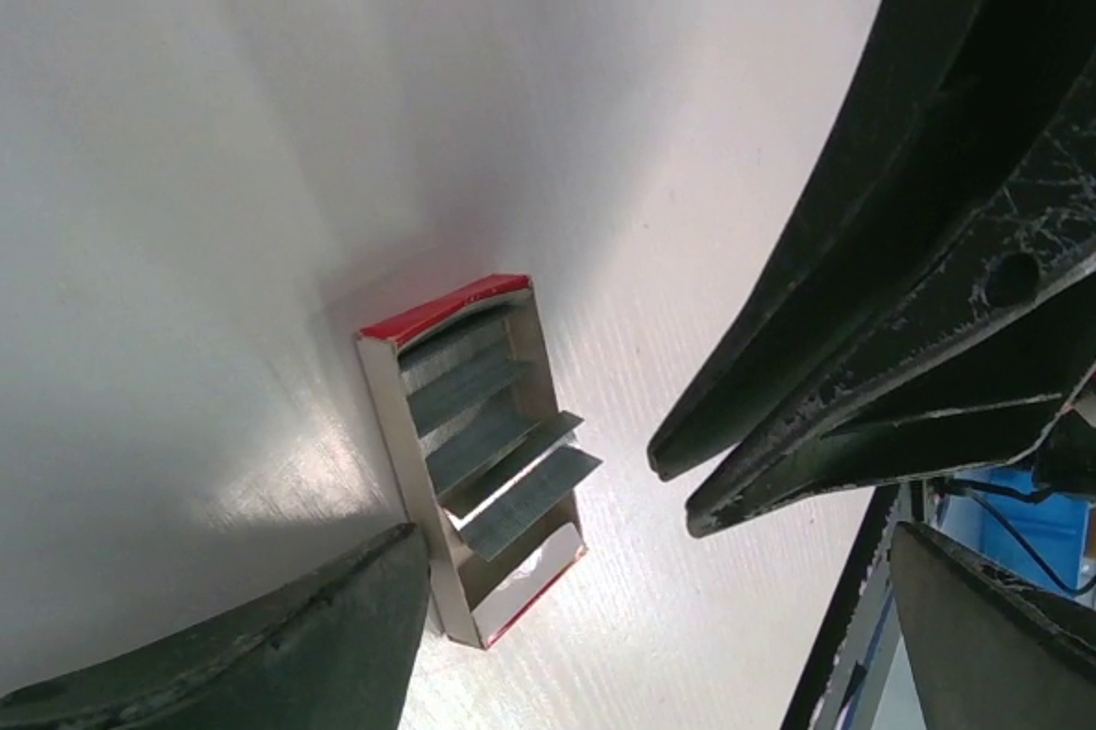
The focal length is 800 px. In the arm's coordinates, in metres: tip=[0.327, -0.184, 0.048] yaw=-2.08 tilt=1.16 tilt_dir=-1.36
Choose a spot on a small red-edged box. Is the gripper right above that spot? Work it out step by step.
Small red-edged box: pixel (490, 462)
Going straight down, the gripper lands at: (531, 518)
Offset right in the picture ≈ -0.005 m
Offset up in the picture ≈ 0.012 m
Picture right, in the arm's axes = (cos(yaw), sin(yaw)) = (cos(-2.08), sin(-2.08)) = (-0.487, -0.873)
Picture up, in the arm's axes = (-sin(yaw), cos(yaw)) = (0.873, -0.487)
Move = offset right × picture right + offset up × picture up = -0.005 × (-0.487, -0.873) + 0.012 × (0.873, -0.487) = (0.013, -0.001) m
Goal = tip + move = (0.327, -0.184) + (0.013, -0.001) = (0.340, -0.185) m
Length of the move = √(0.013² + (-0.001)²) = 0.013 m
Lined up (within 0.02 m)? 0.013 < 0.02, so yes
